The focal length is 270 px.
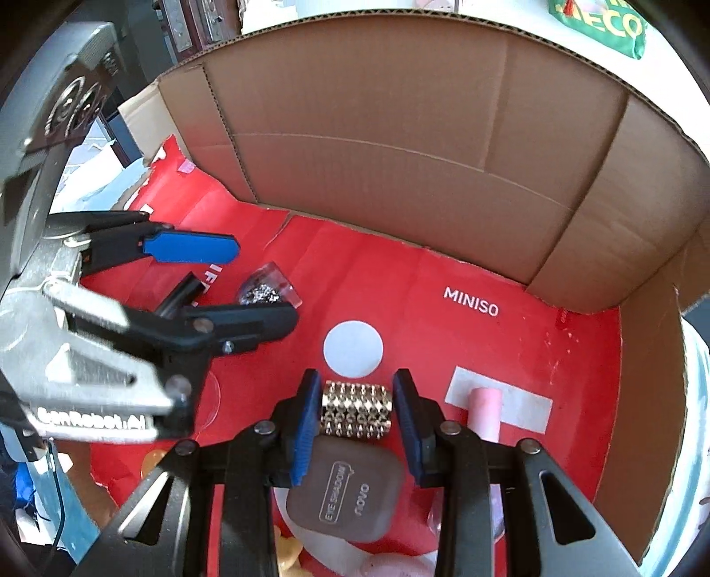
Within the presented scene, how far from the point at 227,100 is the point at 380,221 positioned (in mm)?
128

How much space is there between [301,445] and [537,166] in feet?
0.450

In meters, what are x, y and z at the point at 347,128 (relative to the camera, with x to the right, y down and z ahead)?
(-0.004, -0.088, 0.113)

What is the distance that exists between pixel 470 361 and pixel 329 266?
0.329 feet

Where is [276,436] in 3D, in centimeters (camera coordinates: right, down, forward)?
(-2.5, 4.0, 7.5)

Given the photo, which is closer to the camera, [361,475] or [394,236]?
[361,475]

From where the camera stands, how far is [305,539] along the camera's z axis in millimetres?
98

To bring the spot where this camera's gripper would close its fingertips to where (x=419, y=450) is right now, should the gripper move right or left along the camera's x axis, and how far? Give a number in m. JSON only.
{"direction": "right", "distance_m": 0.018}

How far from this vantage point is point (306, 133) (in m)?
0.125

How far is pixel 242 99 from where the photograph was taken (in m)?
0.113

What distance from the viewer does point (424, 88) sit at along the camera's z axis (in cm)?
7.9

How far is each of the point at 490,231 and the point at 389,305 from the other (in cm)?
7.0

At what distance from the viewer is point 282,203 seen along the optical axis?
189 mm

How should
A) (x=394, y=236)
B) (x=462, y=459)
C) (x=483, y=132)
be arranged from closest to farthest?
(x=462, y=459), (x=483, y=132), (x=394, y=236)

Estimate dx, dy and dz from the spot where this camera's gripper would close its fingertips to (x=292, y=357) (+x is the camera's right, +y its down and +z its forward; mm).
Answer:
(-35, -10, 13)

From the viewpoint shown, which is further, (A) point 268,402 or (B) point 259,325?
(A) point 268,402

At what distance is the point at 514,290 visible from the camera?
0.147 meters

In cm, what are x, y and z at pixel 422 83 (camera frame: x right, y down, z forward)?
(2.6, -8.8, 7.7)

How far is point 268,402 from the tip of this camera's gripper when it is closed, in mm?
49

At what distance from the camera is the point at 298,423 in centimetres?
8.1

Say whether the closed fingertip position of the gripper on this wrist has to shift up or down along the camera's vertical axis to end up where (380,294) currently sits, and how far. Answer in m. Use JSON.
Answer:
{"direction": "up", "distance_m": 0.045}

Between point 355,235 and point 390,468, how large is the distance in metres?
0.139

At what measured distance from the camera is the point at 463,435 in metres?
0.072

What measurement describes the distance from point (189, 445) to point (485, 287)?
16.4 centimetres

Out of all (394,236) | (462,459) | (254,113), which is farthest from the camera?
(394,236)

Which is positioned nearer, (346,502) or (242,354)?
(346,502)

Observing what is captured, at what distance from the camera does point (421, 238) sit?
16.0cm
